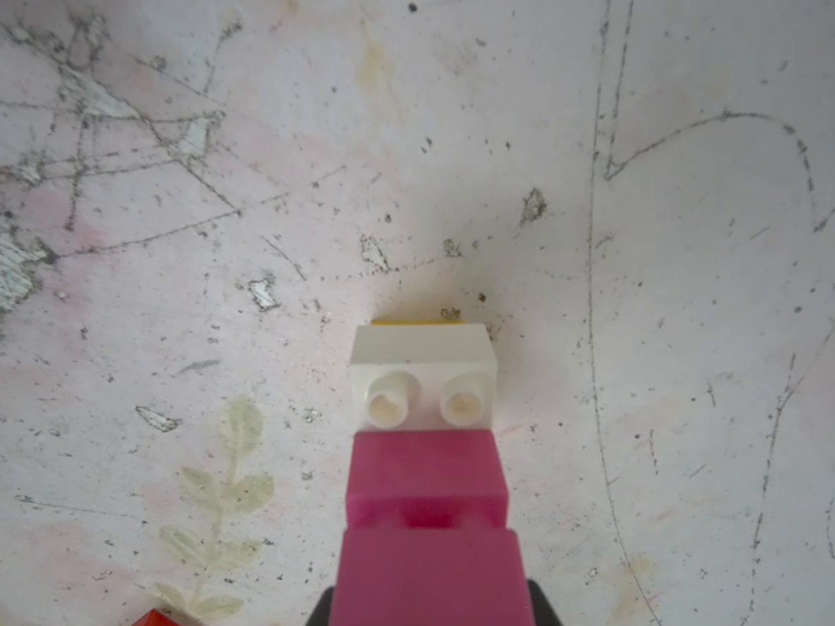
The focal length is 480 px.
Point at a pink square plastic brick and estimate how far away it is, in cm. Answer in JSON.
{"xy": [426, 479], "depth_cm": 9.4}
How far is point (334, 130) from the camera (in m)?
0.134
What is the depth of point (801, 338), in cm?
16.7
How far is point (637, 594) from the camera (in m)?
0.220
